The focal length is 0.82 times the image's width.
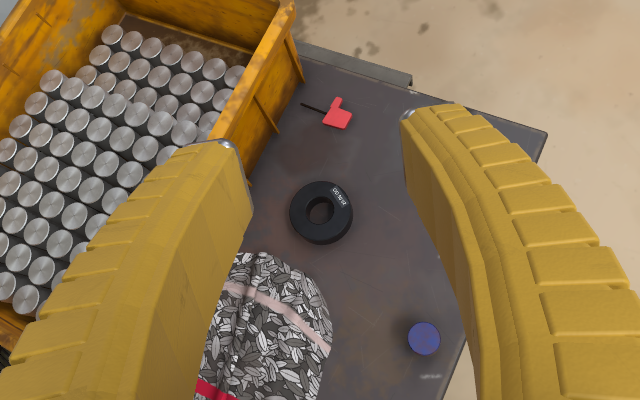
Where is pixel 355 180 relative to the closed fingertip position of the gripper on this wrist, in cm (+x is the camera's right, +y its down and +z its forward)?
(3.7, -1.1, 39.0)

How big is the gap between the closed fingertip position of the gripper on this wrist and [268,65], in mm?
354

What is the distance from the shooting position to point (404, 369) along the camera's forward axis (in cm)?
48.9

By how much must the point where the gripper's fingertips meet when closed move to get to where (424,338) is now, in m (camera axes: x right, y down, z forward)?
(0.091, 0.131, 0.293)

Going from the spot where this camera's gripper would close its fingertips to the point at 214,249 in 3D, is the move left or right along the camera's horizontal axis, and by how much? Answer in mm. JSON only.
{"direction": "left", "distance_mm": 29}

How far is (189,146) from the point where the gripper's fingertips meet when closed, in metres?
0.04

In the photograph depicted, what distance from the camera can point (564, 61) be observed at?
4.198 ft

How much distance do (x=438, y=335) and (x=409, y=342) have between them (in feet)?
0.09

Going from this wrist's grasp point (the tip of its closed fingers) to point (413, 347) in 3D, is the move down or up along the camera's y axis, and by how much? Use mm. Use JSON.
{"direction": "down", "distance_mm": 139}

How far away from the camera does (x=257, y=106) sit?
53.5 centimetres

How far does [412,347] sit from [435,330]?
0.99 inches

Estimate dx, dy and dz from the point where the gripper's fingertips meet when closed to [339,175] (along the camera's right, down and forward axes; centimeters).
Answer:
(2.0, -1.6, 39.6)

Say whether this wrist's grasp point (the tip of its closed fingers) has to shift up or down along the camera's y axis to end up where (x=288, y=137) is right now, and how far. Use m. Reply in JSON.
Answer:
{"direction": "up", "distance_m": 0.060}

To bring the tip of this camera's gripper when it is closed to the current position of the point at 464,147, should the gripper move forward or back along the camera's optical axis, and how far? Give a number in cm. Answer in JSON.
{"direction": "back", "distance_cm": 4.0}

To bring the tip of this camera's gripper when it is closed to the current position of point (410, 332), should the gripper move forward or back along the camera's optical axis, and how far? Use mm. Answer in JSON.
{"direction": "forward", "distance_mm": 297}

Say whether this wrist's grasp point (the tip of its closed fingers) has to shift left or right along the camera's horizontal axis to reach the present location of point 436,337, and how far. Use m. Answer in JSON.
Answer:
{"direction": "right", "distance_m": 0.101}

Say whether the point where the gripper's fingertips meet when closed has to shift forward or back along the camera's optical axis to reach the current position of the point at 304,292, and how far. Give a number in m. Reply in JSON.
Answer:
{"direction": "forward", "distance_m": 0.357}

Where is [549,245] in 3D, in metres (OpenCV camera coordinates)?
(0.039, 0.008, 0.089)

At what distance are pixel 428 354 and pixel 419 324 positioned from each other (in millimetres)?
26

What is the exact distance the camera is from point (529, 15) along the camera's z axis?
133.8 centimetres
